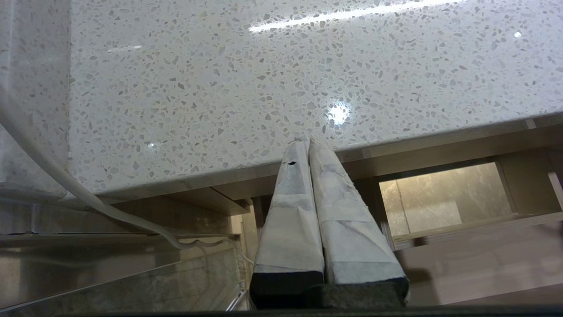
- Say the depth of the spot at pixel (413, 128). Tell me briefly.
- 16.8 centimetres, roughly.
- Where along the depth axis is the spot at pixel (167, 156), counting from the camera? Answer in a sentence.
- That's 16.8 centimetres.
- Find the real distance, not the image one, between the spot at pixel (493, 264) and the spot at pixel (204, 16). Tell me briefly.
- Around 87.7 centimetres, point to point.
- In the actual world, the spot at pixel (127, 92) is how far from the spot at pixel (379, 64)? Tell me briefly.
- Close to 16.0 centimetres.
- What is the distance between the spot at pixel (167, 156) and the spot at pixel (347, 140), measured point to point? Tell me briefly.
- 10.7 centimetres or so.
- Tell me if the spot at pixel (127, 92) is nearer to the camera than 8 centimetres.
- nope
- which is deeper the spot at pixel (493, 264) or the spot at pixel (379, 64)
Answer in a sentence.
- The spot at pixel (493, 264) is more distant.
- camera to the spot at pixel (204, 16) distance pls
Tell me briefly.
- Around 18.8 centimetres.
